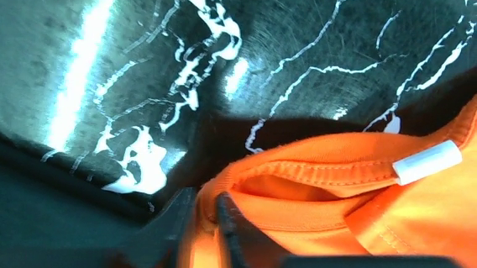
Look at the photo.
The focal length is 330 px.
Toward which side of the frame must the small white label at (435, 160) be moved to get to the orange cloth at (324, 195)? Say left or right. Format: JSON -> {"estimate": "left"}
moving the gripper 4cm forward: do the fingertips end up short of the orange cloth at (324, 195)? Format: JSON -> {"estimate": false}
